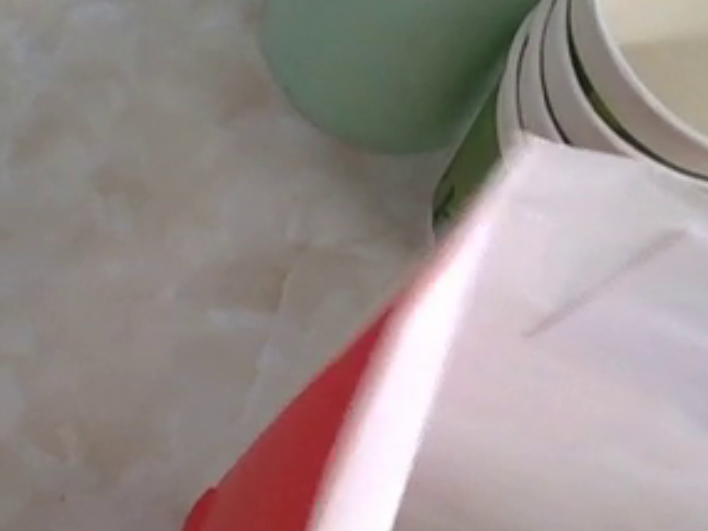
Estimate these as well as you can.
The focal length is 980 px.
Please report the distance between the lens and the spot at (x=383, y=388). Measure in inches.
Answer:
4 inches, roughly.
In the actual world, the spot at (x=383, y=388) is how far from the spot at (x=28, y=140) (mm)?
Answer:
Around 296 millimeters.
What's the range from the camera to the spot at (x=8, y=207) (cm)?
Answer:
Roughly 36 centimeters.
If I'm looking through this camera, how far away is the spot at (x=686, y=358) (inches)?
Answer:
About 6 inches.
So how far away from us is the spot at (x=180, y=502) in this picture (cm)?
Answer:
About 34 centimeters from the camera.
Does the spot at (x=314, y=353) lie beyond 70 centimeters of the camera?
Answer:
no
